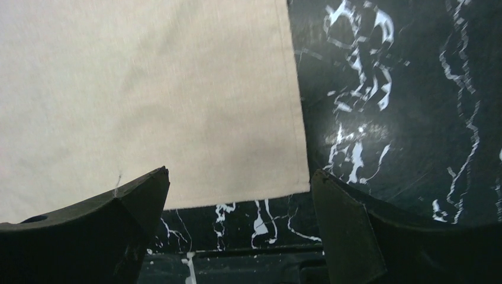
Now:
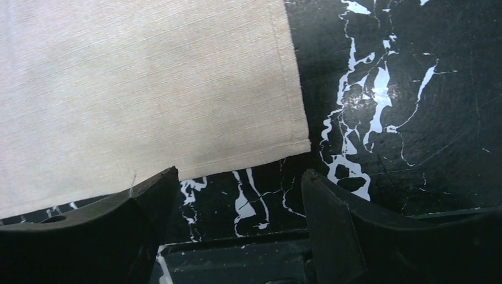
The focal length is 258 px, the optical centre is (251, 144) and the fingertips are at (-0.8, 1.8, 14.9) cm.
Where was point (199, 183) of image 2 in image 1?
[229, 207]
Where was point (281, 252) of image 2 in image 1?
[283, 262]
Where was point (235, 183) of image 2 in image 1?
[256, 209]
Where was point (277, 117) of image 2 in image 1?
[289, 167]
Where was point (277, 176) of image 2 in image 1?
[285, 206]
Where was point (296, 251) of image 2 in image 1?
[294, 261]
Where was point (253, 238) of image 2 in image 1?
[263, 250]
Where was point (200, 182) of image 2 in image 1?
[231, 206]
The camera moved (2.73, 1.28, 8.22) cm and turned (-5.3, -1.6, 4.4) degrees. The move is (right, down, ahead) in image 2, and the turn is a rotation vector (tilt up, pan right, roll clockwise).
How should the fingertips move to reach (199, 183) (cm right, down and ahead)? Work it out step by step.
In image 1: (229, 207)
Lens distortion: small
Without the rotation = (229, 207) rotated by (5.3, 1.6, -4.4) degrees = (240, 183)
Parallax in x = 240 - 199 = 41 px
Pixels from centre = 240 - 251 = -11 px
Depth = (focal length × move right - pixels from centre × move ahead) / parallax = (258 × 2.73 - (-11) × 8.22) / 41 = (704.34 - (-90.42)) / 41 = 794.76 / 41 = 19.4 cm
Right of the camera = (x - centre x) × depth / focal length = (199 - 251) × 19.4 / 258 = -3.9 cm
Down from the camera = (y - centre y) × depth / focal length = (183 - 144) × 19.4 / 258 = 2.9 cm
Offset = (right, down, depth) - fingertips = (-3.9, 2.9, 19.4) - (-0.8, 1.8, 14.9) = (-3.1, 1.1, 4.5) cm
Would the fingertips close on that exact spot? no
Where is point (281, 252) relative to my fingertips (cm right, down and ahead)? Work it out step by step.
In image 1: (283, 262)
Lens distortion: small
Without the rotation = (283, 262) rotated by (5.3, 1.6, -4.4) degrees = (297, 232)
Parallax in y = 232 - 252 = -20 px
Pixels from centre = 232 - 144 = 88 px
Depth = (focal length × move down - pixels from centre × move ahead) / parallax = (258 × 1.28 - 88 × 8.22) / (-20) = (330.24 - 723.36) / (-20) = -393.12 / (-20) = 19.7 cm
Right of the camera = (x - centre x) × depth / focal length = (281 - 251) × 19.7 / 258 = 2.3 cm
Down from the camera = (y - centre y) × depth / focal length = (252 - 144) × 19.7 / 258 = 8.2 cm
Offset = (right, down, depth) - fingertips = (2.3, 8.2, 19.7) - (-0.8, 1.8, 14.9) = (3.1, 6.4, 4.8) cm
Would the fingertips close on that exact spot? no
